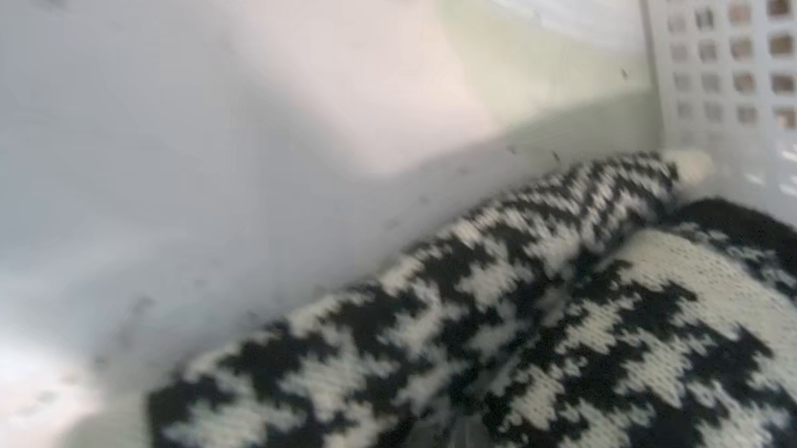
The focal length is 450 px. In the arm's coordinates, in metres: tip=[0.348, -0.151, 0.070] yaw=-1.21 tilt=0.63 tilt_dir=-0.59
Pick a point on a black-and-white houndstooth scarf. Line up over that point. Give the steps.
Black-and-white houndstooth scarf: pixel (708, 400)
Going straight down, the gripper lands at: (411, 380)
Offset right in the picture ≈ 0.044 m
Offset up in the picture ≈ 0.007 m, after correcting for the viewing angle (in raw pixels, the point is below the landing spot)
Picture right, in the arm's axes = (cos(yaw), sin(yaw)) = (cos(-1.21), sin(-1.21)) = (0.353, -0.936)
Picture up, in the arm's axes = (-sin(yaw), cos(yaw)) = (0.936, 0.353)
Move = offset right × picture right + offset up × picture up = 0.044 × (0.353, -0.936) + 0.007 × (0.936, 0.353) = (0.022, -0.039) m
New position = tip + move = (0.348, -0.151) + (0.022, -0.039) = (0.370, -0.190) m
Length of the move = √(0.022² + (-0.039)²) = 0.045 m
Lined up already (within 0.02 m)? 0.045 ≥ 0.02, so no
